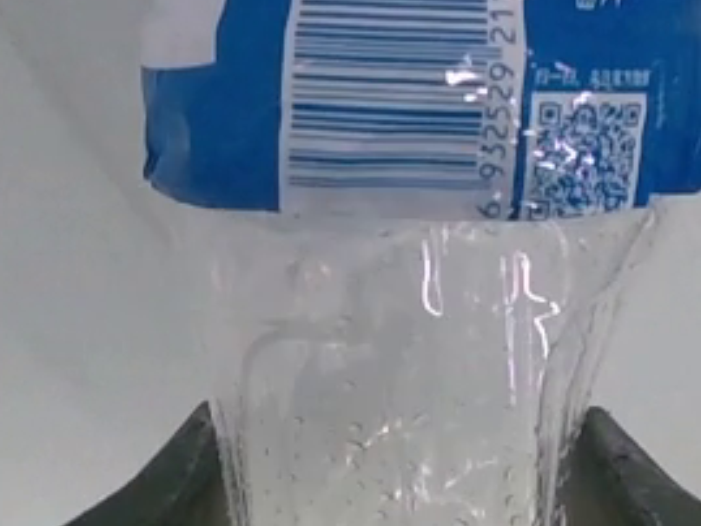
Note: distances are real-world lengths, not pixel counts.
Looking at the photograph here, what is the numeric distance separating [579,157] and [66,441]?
6.15 inches

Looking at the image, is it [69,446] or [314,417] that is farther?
[69,446]

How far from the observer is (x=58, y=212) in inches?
8.12

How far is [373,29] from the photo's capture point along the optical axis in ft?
0.310

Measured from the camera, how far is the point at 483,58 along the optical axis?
0.308 feet

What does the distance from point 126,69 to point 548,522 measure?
0.394 feet

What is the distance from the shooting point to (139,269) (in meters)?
0.208

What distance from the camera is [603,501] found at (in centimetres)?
10.7

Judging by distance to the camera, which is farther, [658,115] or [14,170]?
[14,170]

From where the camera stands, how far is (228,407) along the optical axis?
0.123 m

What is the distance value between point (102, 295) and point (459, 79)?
0.133m

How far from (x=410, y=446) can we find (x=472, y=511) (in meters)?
0.012

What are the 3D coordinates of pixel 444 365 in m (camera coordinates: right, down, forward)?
(0.011, 0.012, 0.117)

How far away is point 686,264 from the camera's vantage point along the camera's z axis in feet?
0.648

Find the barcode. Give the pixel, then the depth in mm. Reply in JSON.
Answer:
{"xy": [400, 19], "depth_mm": 94}

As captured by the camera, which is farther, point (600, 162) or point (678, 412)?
point (678, 412)

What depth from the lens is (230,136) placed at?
0.101m

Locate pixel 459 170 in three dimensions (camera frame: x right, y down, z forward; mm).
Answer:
(10, -9, 96)
